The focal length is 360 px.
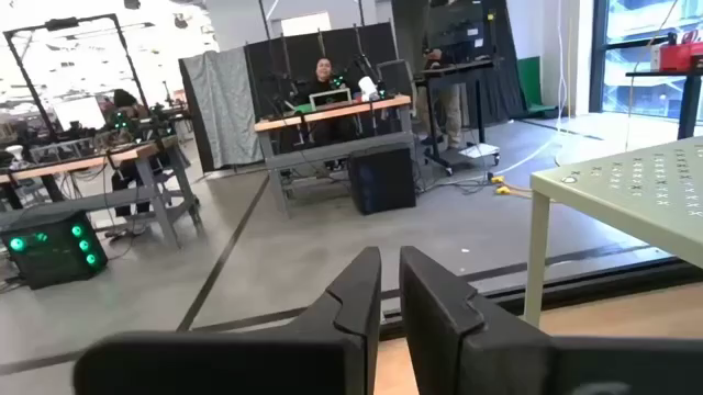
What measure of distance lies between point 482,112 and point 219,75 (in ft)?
11.476

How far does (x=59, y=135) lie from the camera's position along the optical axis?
8.431ft

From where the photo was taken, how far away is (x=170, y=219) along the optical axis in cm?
298.0

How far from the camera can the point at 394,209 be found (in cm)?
277.7

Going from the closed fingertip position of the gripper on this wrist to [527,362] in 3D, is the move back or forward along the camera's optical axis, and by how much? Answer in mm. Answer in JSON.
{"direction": "back", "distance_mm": 69}

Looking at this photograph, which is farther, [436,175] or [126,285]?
[436,175]

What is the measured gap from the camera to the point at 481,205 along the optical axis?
2.539 m

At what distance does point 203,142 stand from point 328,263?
3822 mm

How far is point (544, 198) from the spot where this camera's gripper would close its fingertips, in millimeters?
226

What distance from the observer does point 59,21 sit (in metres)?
2.967

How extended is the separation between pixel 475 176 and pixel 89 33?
3.607 m

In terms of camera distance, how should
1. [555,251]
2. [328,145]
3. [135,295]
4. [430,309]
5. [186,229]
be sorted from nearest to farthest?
1. [430,309]
2. [555,251]
3. [135,295]
4. [328,145]
5. [186,229]

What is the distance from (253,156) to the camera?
5069mm

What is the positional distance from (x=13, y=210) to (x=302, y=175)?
2.201 metres

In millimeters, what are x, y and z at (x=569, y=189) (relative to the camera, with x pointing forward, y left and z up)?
(231, -141, 8)

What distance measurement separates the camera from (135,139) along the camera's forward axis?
2.766 meters

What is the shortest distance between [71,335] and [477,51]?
143.04 inches

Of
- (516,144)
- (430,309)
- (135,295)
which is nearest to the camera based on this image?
(430,309)

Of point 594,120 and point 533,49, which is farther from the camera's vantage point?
point 533,49

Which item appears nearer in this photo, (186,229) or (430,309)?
(430,309)

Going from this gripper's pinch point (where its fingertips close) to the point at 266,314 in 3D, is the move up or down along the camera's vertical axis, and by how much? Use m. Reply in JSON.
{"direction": "down", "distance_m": 0.552}

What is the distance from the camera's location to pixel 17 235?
7.792 ft

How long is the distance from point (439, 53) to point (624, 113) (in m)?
2.519

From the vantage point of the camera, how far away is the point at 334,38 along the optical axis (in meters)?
2.943

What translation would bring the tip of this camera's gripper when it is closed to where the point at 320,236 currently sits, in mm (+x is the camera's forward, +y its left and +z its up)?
(2452, 256, -236)

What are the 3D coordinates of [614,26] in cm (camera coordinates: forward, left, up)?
(404.4, -298.9, 200.4)

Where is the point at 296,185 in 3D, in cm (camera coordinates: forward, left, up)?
(343.7, 56.4, 14.5)
